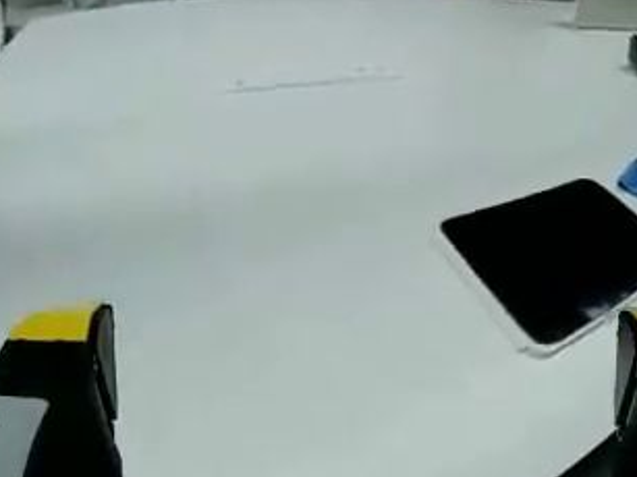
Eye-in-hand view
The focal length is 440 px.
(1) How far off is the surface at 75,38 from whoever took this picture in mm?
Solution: 881 mm
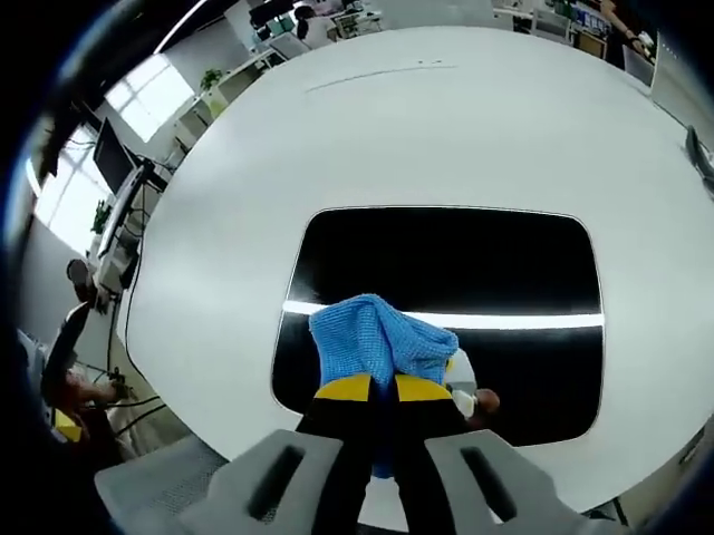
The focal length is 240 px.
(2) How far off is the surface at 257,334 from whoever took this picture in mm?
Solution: 171 mm
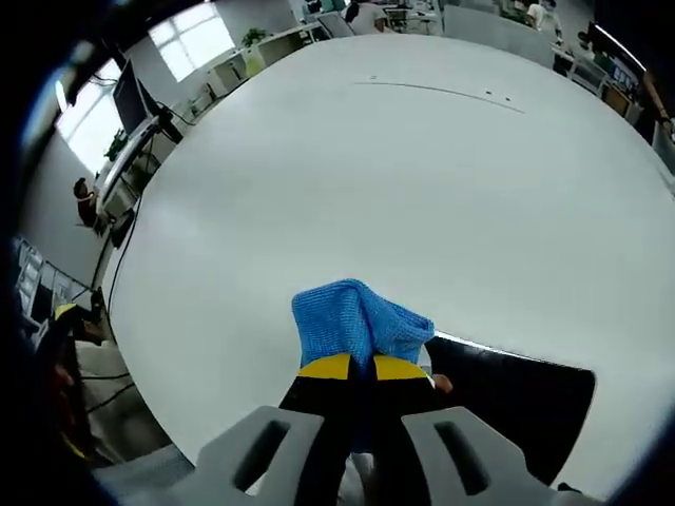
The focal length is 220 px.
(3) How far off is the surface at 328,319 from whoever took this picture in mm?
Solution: 114 mm
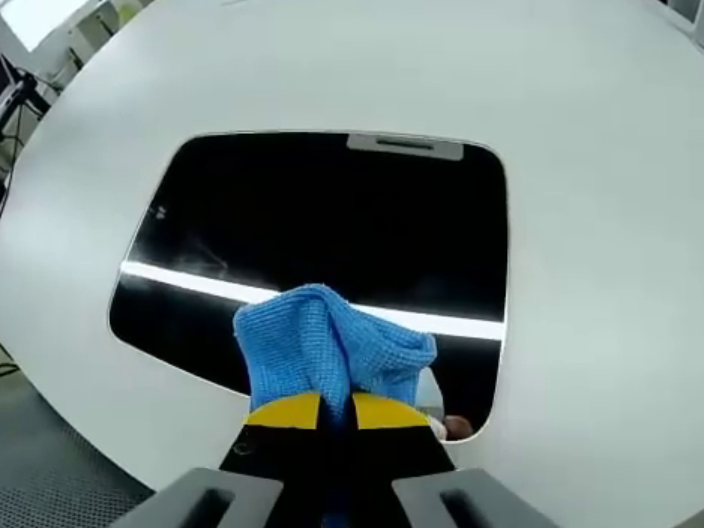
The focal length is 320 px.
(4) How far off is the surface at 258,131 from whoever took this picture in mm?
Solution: 200 mm
